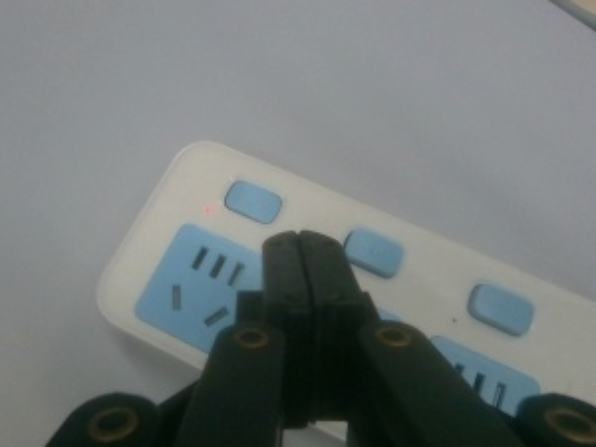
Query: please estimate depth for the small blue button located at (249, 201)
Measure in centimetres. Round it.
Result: About 15 cm
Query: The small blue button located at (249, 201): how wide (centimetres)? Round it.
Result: About 1 cm
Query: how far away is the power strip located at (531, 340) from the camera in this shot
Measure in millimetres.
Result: About 131 mm
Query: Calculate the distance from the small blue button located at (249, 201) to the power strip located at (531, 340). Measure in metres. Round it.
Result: About 0.10 m
